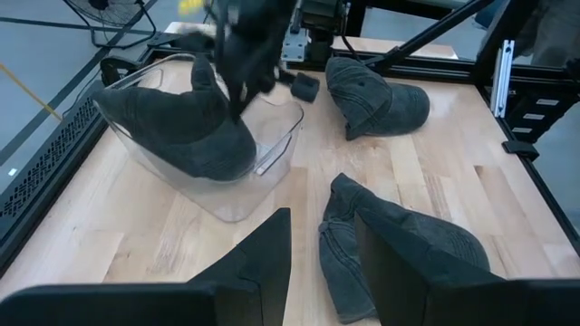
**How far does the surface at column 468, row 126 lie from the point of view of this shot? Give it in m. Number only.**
0.564

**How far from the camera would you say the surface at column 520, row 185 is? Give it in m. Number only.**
0.471

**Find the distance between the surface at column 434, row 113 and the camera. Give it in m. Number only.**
0.583

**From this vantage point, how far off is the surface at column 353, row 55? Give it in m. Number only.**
0.658

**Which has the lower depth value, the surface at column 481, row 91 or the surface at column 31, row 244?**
surface at column 31, row 244

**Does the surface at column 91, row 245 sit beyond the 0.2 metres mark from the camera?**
yep

